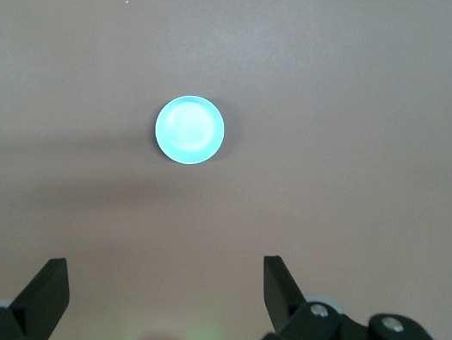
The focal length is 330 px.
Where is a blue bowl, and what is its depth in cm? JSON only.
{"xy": [190, 122], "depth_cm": 59.8}
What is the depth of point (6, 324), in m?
0.10
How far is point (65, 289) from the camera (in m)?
0.15
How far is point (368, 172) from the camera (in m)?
0.63
